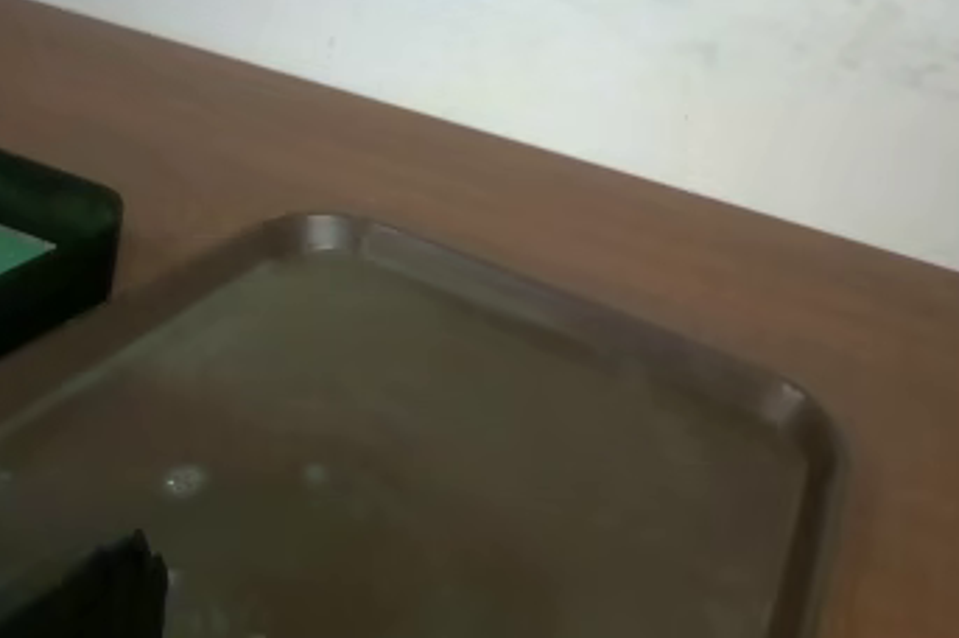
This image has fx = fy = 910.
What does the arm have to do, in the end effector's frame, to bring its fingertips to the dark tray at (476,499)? Left 44mm, down 155mm and forward 196mm.
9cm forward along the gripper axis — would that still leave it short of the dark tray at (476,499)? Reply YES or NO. YES.
